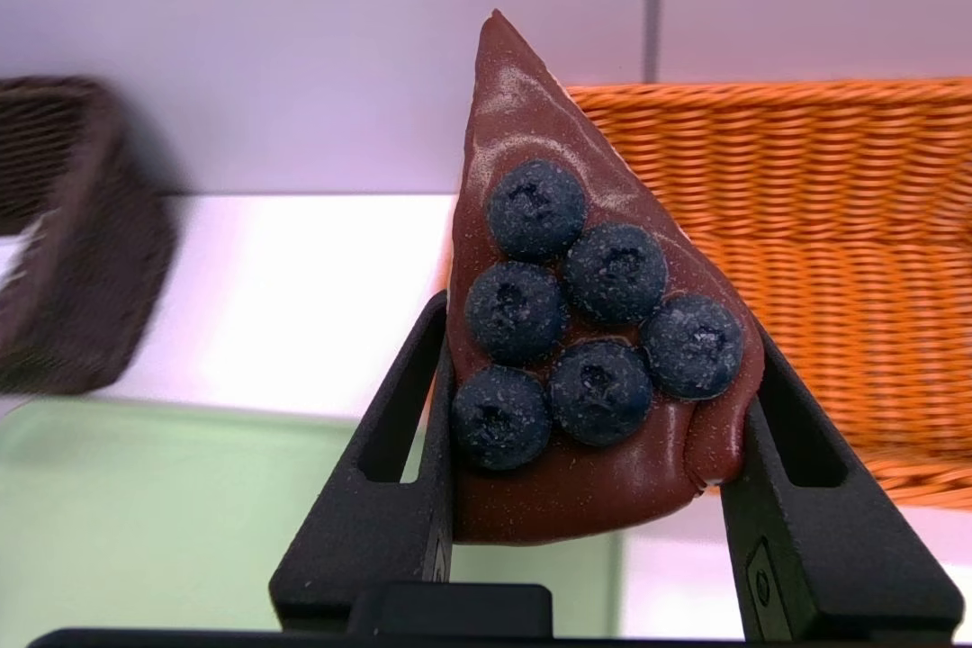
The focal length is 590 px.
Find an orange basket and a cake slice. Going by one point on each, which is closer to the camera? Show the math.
Orange basket: at (885, 201), depth ≈ 30.5 cm
Cake slice: at (605, 343), depth ≈ 9.1 cm
Compare the depths: 9.1 < 30.5
Closer to the camera: cake slice
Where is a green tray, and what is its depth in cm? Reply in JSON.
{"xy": [129, 509], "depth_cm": 32.6}
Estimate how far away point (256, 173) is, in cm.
40.4
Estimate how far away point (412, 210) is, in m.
0.401
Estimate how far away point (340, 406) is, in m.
0.339
